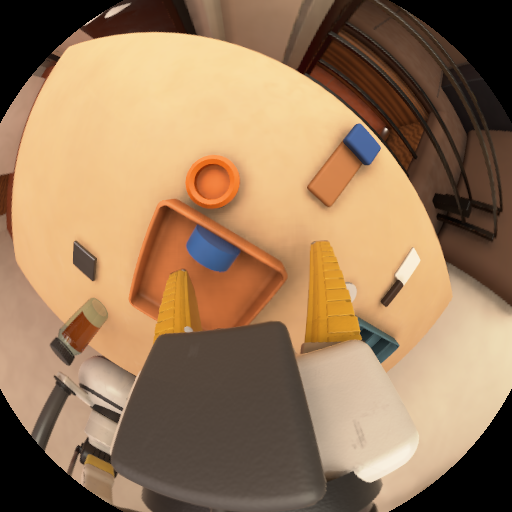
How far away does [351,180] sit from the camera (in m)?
0.168

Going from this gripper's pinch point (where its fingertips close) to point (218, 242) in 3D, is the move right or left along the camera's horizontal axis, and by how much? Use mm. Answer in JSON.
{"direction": "left", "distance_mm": 26}

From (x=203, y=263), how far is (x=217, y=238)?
0.092ft

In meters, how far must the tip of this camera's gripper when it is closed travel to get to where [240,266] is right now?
0.029

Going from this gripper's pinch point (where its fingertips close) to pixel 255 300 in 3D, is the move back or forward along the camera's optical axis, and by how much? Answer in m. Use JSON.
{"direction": "forward", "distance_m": 0.039}

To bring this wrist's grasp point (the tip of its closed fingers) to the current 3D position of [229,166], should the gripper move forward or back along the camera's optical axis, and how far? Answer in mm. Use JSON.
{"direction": "back", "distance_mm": 23}

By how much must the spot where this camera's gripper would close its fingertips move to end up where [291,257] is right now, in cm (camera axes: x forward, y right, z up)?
(3.1, 4.8, 1.0)

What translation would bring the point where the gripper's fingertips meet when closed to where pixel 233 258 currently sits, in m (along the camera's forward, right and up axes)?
(-0.017, -0.014, 0.009)

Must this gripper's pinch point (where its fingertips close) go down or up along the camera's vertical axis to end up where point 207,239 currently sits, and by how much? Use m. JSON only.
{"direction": "up", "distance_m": 0.025}

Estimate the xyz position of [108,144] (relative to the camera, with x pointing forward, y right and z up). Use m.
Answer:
(0.131, -0.188, 0.142)

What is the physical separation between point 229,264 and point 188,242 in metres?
0.042

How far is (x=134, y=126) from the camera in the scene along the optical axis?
0.421 feet

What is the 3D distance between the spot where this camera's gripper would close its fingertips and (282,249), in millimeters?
49

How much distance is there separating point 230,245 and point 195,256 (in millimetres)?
36

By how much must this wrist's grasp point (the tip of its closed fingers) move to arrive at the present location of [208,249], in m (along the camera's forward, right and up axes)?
(-0.033, -0.032, 0.017)

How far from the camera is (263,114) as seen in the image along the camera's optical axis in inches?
5.46

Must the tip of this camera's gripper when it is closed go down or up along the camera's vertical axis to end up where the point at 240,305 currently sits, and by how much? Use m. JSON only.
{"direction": "down", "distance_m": 0.052}

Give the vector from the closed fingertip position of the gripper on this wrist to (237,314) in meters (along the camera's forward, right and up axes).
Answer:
(0.052, -0.018, -0.066)

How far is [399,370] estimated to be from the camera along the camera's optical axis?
0.441 metres

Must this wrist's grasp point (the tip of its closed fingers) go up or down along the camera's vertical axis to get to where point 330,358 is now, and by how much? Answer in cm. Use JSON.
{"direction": "down", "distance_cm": 1.8}
